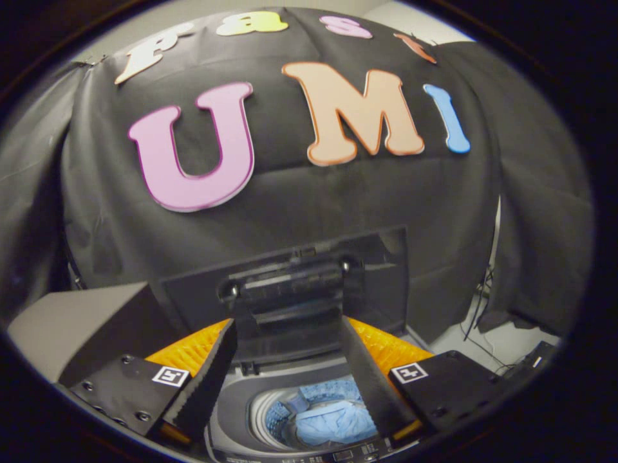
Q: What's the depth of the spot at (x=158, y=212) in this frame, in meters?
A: I'd estimate 0.403 m.
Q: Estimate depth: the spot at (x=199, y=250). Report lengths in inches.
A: Roughly 17.3 in.
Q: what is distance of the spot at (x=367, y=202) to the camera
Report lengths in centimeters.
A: I'd estimate 51.5 cm.
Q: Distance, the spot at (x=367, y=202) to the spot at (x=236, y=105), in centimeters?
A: About 42.7 cm.
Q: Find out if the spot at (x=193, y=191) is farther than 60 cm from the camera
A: no
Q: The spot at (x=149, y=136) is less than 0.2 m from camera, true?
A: no
